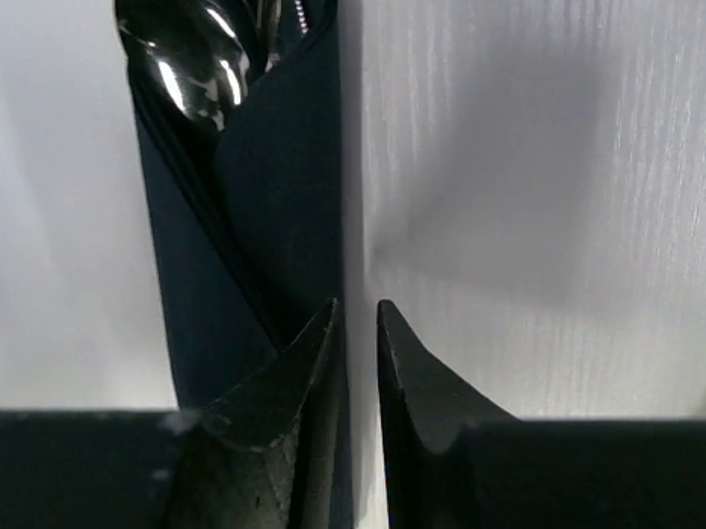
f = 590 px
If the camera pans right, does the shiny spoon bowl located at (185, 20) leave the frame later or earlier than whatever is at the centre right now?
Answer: earlier
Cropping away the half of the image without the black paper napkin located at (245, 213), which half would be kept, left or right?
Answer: left
